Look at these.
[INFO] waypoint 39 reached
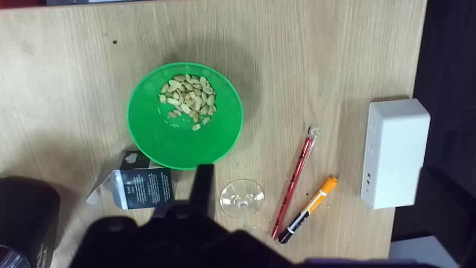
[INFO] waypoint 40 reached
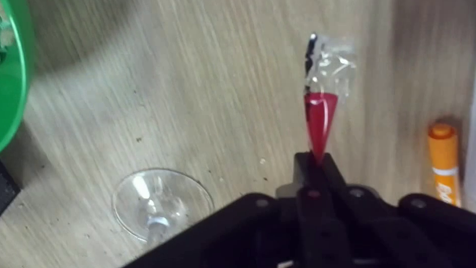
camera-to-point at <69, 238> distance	0.324 m
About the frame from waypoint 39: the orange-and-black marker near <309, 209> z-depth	0.677 m
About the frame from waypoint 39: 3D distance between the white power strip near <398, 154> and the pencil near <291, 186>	0.186 m
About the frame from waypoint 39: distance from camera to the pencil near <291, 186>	0.659 m
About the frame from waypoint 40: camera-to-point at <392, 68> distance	0.237 m
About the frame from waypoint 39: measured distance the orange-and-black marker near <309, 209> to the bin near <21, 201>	0.457 m
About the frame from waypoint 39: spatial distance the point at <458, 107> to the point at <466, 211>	1.680 m
